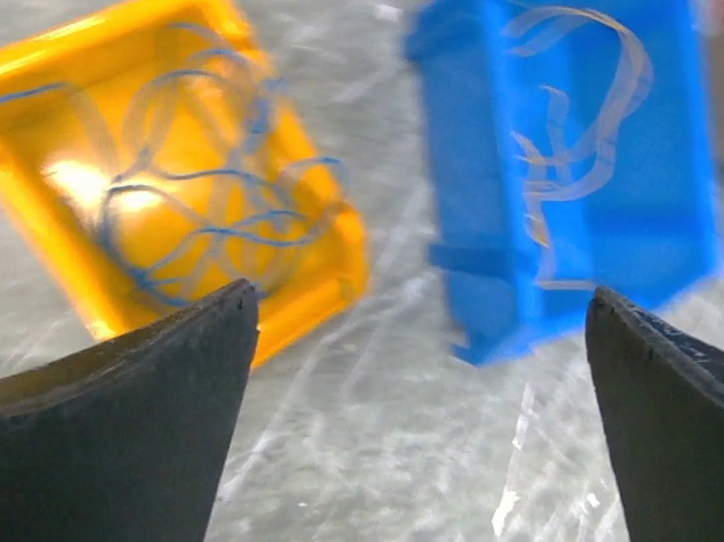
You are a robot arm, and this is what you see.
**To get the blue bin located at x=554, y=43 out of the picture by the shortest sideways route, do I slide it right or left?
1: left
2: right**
2

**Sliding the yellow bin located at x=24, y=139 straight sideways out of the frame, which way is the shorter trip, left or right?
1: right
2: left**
2

